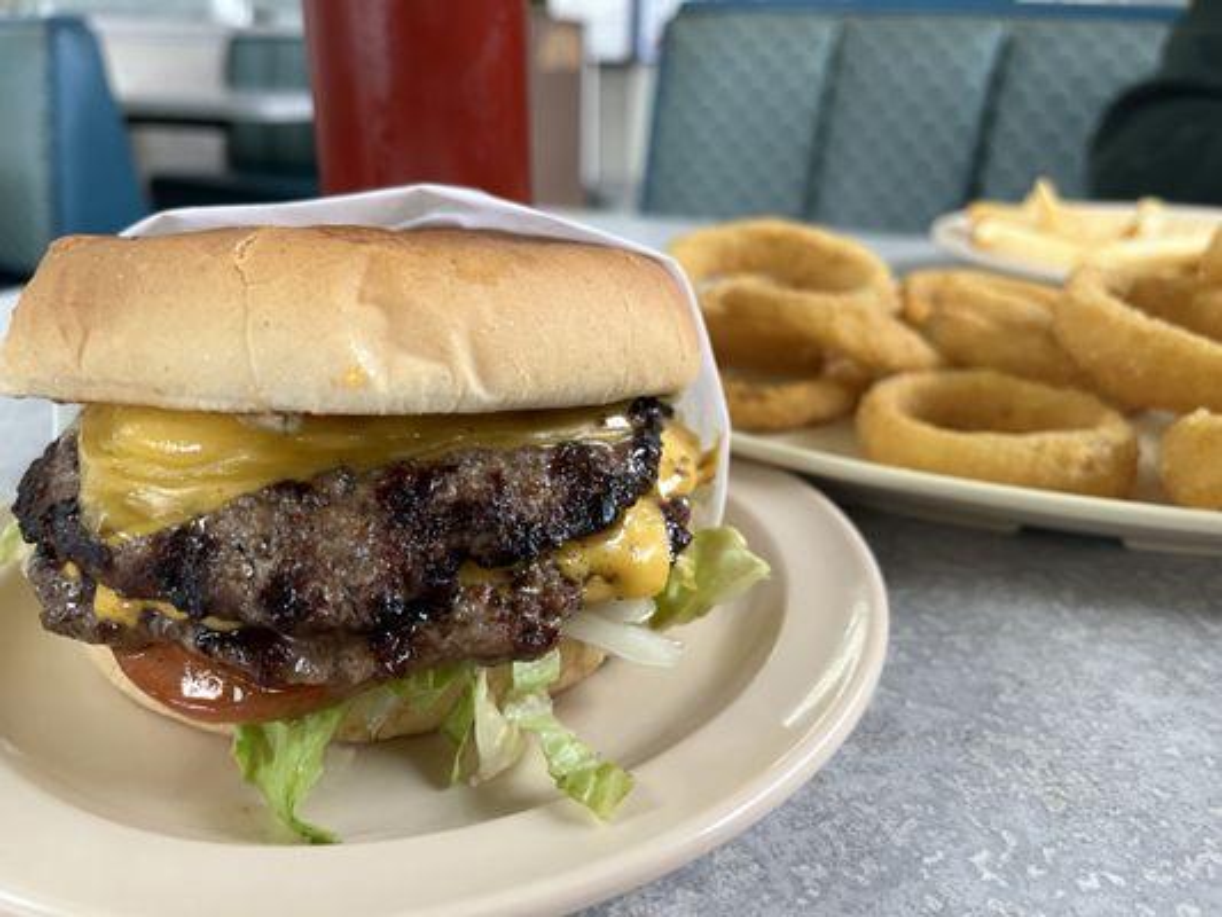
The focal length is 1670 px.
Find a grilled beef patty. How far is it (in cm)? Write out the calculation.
Location: (349, 560)
Endpoints: (37, 588), (684, 519)
Size in the image = √((684 - 37)² + (588 - 519)²) = 651 px
Actual size ≈ 11.0 cm
Distance from the camera = focal length · actual size / size in the image = 1670 · 11.0 / 651 = 28.2 cm
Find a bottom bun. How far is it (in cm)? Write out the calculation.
Location: (361, 709)
Endpoints: (127, 695), (604, 659)
Size in the image = √((604 - 127)² + (695 - 659)²) = 478 px
Actual size ≈ 8.4 cm
Distance from the camera = focal length · actual size / size in the image = 1670 · 8.4 / 478 = 29.3 cm
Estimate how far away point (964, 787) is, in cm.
28.4
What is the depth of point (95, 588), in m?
0.288
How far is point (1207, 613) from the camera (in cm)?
34.6
